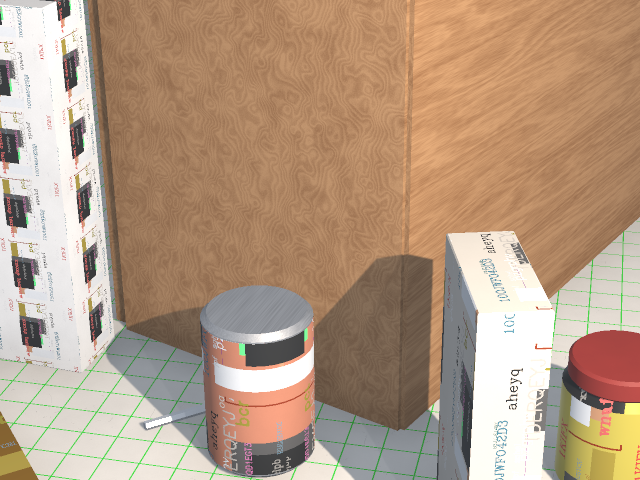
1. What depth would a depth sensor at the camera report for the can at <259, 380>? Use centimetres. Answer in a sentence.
The distance between the lens and the can at <259, 380> is 78.1 cm.
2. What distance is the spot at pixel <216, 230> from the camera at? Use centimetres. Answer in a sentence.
The camera sees the spot at pixel <216, 230> at a depth of 89.8 cm.
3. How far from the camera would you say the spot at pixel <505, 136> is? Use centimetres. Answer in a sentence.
The estimated depth of the spot at pixel <505, 136> from the camera is 88.8 cm.
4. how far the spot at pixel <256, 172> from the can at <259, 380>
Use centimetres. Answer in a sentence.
The direct distance between the spot at pixel <256, 172> and the can at <259, 380> works out to 15.5 cm.
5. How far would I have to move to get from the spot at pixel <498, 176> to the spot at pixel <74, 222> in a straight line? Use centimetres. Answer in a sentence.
As the crow flies, the spot at pixel <498, 176> to the spot at pixel <74, 222> is 31.1 cm.
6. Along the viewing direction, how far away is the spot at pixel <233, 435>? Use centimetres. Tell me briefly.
The spot at pixel <233, 435> sits 80.3 cm from the camera.
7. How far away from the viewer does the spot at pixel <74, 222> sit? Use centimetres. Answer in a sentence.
In this image, the depth of the spot at pixel <74, 222> is roughly 89.7 cm.
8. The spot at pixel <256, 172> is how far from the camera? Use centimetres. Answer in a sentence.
Measured from the camera, the spot at pixel <256, 172> is 85.4 cm away.
